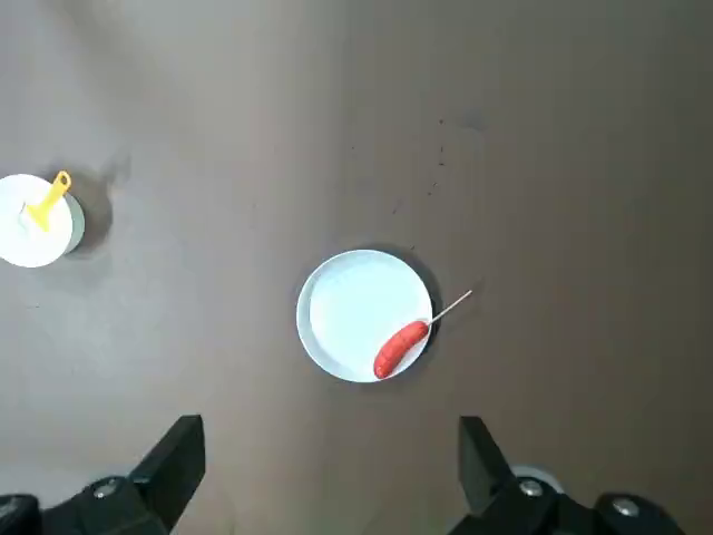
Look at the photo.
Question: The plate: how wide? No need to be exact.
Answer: Around 187 mm

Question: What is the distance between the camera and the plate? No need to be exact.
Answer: Around 597 mm

